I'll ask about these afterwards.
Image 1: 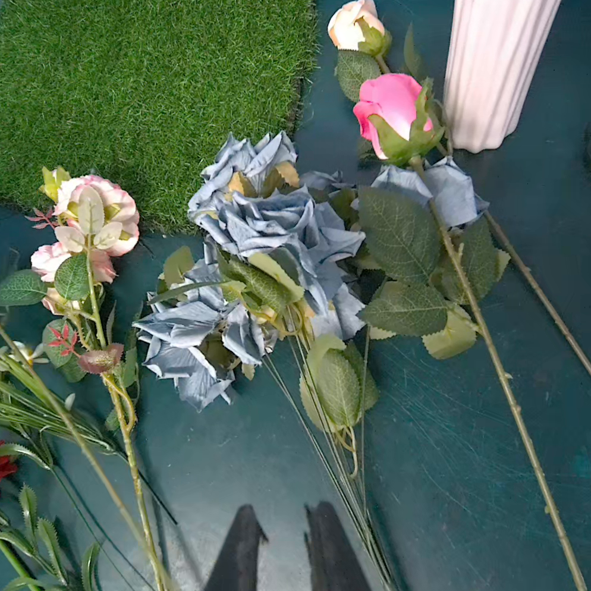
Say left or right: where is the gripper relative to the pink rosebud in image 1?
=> Left
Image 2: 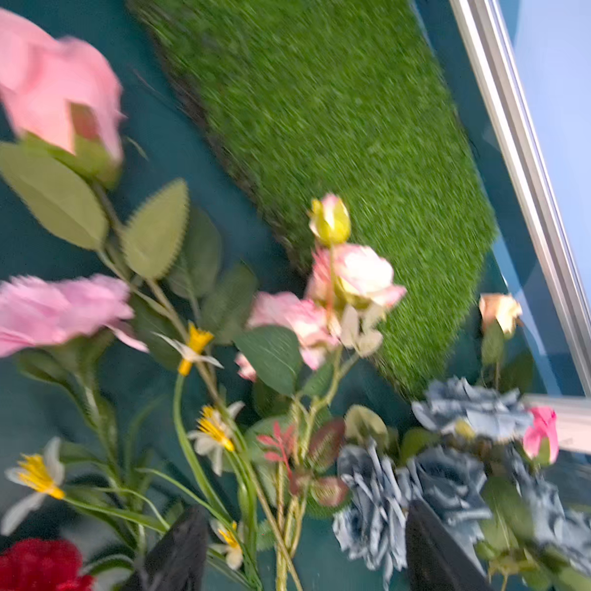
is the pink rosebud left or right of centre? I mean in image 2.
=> Left
